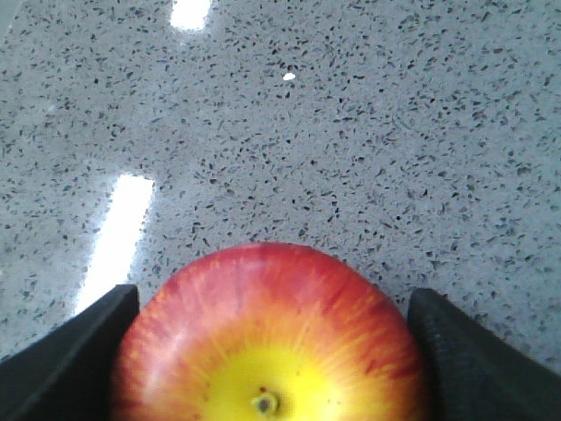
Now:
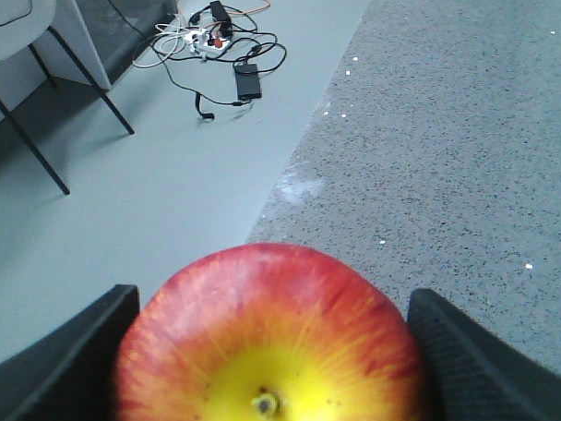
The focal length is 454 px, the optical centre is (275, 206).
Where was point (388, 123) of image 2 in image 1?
out of view
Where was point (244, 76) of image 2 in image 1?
out of view
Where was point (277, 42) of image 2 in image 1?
out of view
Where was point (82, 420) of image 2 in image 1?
on the gripper
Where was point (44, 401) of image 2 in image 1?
on the gripper
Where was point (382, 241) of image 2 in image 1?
[291, 74]
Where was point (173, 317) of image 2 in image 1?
moved
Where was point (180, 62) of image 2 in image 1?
out of view
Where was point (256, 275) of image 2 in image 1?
moved
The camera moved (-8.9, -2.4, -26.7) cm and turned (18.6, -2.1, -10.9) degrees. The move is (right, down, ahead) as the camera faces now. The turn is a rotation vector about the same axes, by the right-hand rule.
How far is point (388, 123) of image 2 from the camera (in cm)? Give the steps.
In image 1: out of view, so can't triangulate
Depth by eye ≈ 56.1 cm
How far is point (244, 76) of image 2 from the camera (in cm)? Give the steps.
In image 1: out of view, so can't triangulate
Depth by eye ≈ 198.0 cm
